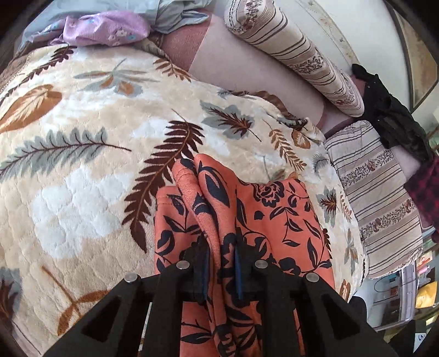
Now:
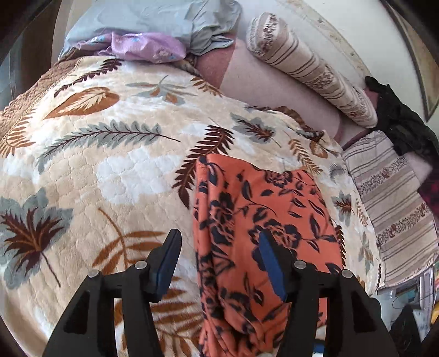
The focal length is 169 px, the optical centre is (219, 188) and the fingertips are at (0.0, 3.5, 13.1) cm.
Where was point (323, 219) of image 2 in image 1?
[320, 242]
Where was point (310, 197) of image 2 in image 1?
[305, 215]
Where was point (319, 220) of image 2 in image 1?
[316, 244]
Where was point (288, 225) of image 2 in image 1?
[285, 259]
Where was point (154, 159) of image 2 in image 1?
[96, 183]
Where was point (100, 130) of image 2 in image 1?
[34, 149]
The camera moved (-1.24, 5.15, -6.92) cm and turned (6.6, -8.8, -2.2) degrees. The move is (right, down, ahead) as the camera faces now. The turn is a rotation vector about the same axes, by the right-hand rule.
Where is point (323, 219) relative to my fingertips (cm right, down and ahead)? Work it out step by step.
Match in image 1: (320, 242)
Lens distortion: too large to triangulate
Depth: about 22.4 cm
Right of the camera: about 16.4 cm
Down from the camera: about 4.9 cm
From the fingertips = (right, down, depth) - fingertips = (16.4, 4.9, 22.4) - (0.0, 3.5, 13.1) = (16.4, 1.4, 9.3) cm
Is that point where the fingertips would close? no
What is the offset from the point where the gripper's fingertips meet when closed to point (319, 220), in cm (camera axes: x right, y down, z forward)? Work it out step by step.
Match in image 1: (316, 244)
Lens distortion: too large to triangulate
Depth: about 22.1 cm
Right of the camera: about 15.2 cm
Down from the camera: about 4.8 cm
From the fingertips = (right, down, depth) - fingertips = (15.2, 4.8, 22.1) - (0.0, 3.5, 13.1) = (15.2, 1.3, 9.0) cm
Is that point where the fingertips would close? no
